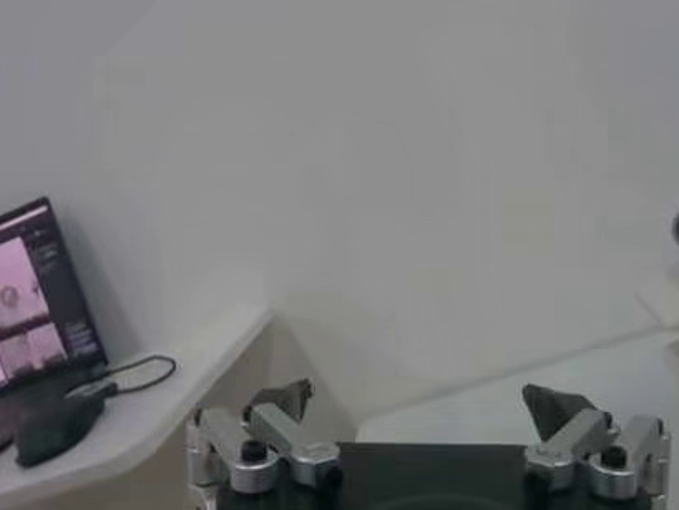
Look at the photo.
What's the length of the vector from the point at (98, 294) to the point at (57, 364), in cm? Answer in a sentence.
The distance of the point at (98, 294) from the point at (57, 364) is about 10.9 cm.
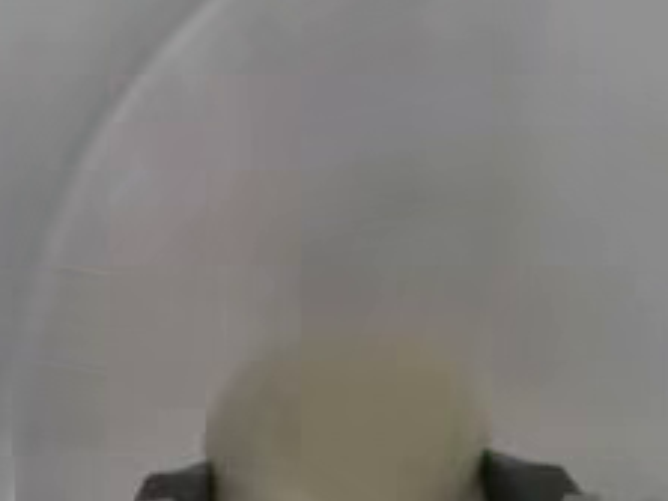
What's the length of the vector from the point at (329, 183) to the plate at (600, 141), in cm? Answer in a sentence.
The distance of the point at (329, 183) from the plate at (600, 141) is about 8.0 cm.
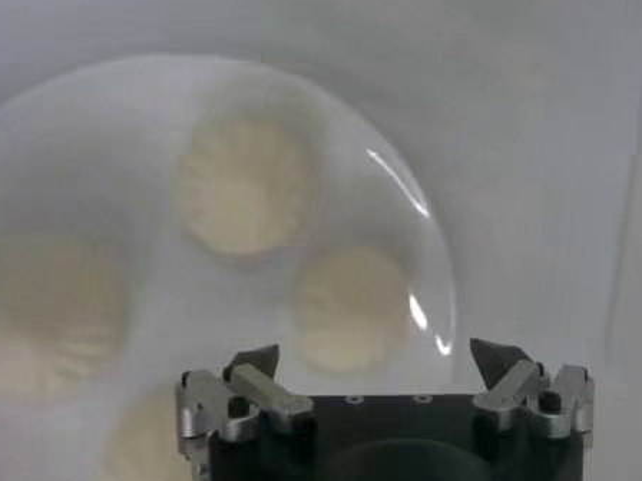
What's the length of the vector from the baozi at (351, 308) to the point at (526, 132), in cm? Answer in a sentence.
The distance of the baozi at (351, 308) from the point at (526, 132) is about 20.9 cm.
